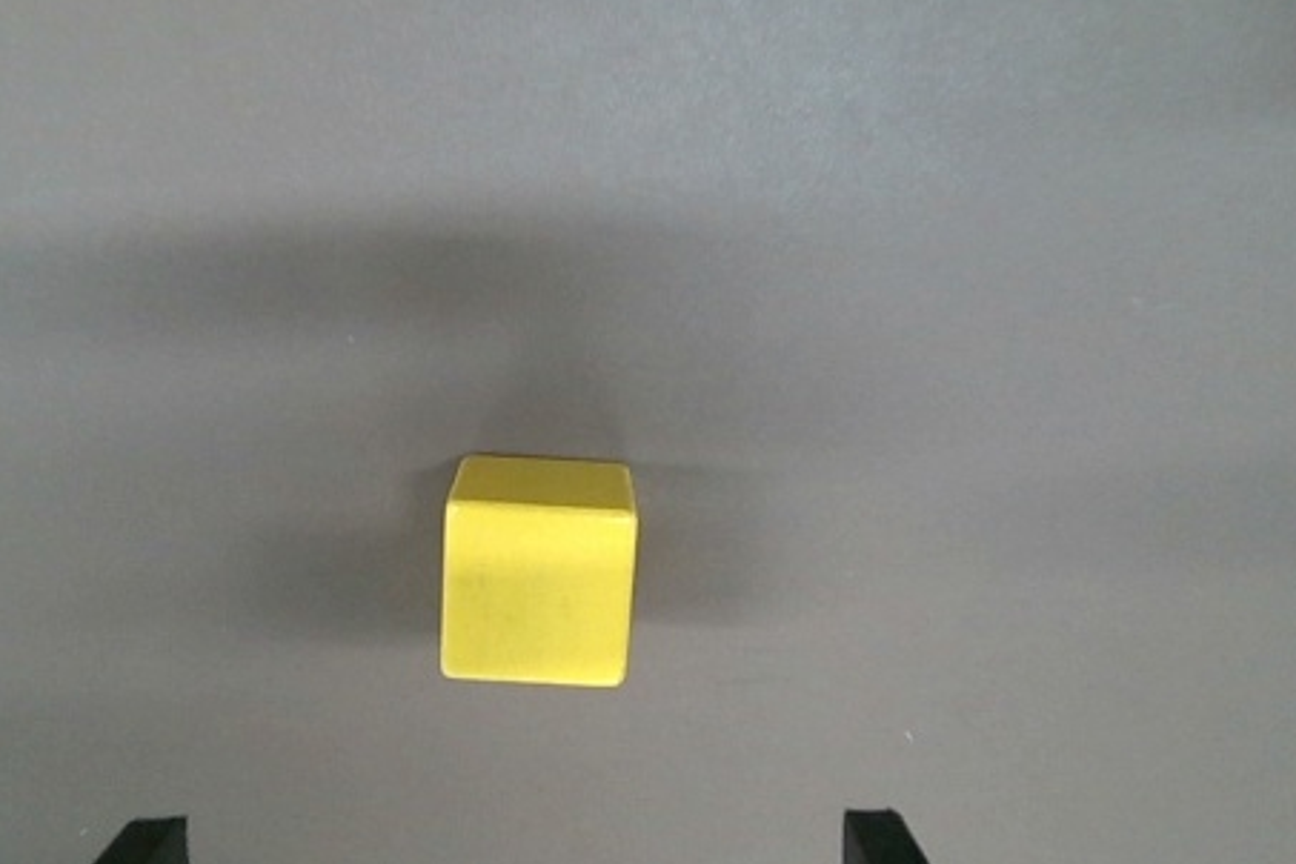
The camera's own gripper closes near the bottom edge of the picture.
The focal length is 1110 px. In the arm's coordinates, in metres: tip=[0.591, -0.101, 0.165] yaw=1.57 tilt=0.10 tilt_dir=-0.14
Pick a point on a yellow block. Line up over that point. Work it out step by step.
Yellow block: at (536, 527)
Spot straight below the gripper: (551, 547)
Offset right in the image: about -0.004 m
Offset up in the image: about 0.005 m
Image right, in the arm's axes = (cos(yaw), sin(yaw)) = (cos(1.57), sin(1.57)) = (0.001, 1.000)
Image up, in the arm's axes = (-sin(yaw), cos(yaw)) = (-1.000, 0.001)
Move = offset right * image right + offset up * image up = -0.004 * (0.001, 1.000) + 0.005 * (-1.000, 0.001) = (-0.005, -0.004) m
Goal = tip + move = (0.591, -0.101) + (-0.005, -0.004) = (0.586, -0.105) m
Distance to move = sqrt((-0.005)^2 + (-0.004)^2) = 0.006 m
Lined up before the move (within 0.02 m)? 0.006 < 0.02, so yes
